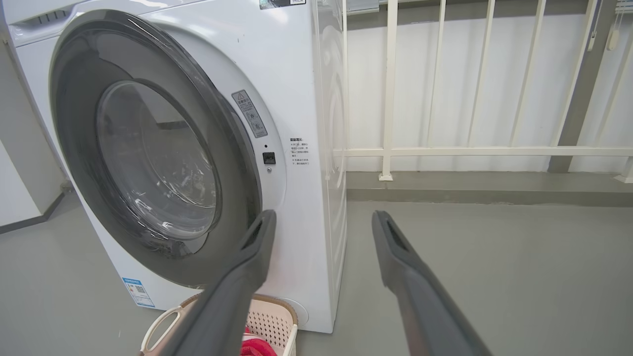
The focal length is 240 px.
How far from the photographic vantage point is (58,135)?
0.47 metres

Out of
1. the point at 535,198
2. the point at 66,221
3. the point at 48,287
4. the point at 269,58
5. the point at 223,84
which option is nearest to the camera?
the point at 269,58

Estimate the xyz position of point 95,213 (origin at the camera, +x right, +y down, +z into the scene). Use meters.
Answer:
(-0.501, 0.036, 0.544)

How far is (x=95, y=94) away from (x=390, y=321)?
0.83 meters

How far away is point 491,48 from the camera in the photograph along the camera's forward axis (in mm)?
1068

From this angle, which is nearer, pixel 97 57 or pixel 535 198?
pixel 97 57

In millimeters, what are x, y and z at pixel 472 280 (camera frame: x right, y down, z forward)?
(500, 259, 753)

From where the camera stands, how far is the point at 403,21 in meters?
1.12

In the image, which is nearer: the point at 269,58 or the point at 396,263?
the point at 396,263

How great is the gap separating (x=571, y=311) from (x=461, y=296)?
27.7 cm

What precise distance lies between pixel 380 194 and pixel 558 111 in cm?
94.6

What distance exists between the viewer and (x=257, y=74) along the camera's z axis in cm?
37.5

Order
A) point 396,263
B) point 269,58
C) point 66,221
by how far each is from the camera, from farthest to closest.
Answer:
point 66,221, point 269,58, point 396,263

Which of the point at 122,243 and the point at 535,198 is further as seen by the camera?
the point at 535,198

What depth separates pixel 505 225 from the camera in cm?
100.2

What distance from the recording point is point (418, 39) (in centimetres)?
113.4

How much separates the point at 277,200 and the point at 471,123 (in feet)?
3.82

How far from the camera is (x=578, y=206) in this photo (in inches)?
42.08

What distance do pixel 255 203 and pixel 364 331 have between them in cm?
46.0

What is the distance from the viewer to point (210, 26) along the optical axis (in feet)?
1.18

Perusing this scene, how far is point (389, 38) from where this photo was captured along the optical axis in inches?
42.70

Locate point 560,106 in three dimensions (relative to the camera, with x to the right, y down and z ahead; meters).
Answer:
(1.188, -0.444, 1.109)

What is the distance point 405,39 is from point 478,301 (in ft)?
3.81
